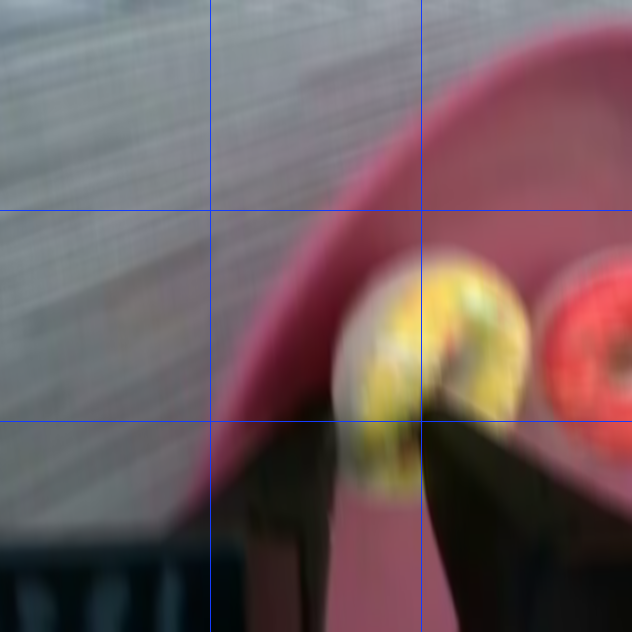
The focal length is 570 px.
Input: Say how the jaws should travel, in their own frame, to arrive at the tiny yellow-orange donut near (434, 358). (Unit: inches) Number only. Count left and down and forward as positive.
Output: -0.3, -0.5, -0.1
